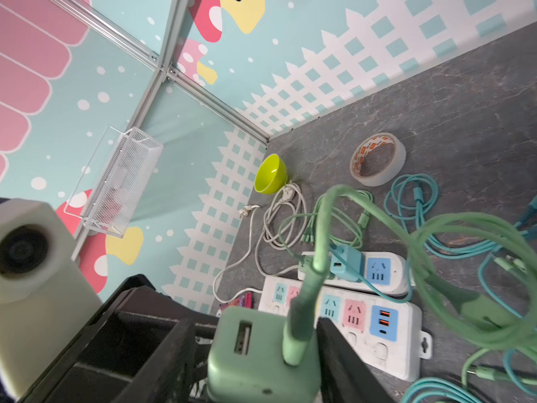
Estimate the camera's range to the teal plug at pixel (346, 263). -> 328 mm
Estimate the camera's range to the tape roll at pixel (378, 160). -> 438 mm
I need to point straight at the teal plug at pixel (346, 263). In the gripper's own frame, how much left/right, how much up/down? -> Right 125 mm, down 128 mm
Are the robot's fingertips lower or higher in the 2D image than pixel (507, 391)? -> Higher
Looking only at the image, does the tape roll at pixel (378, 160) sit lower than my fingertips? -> No
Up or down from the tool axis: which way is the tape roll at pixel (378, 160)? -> Down
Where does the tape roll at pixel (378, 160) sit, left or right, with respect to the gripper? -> Right
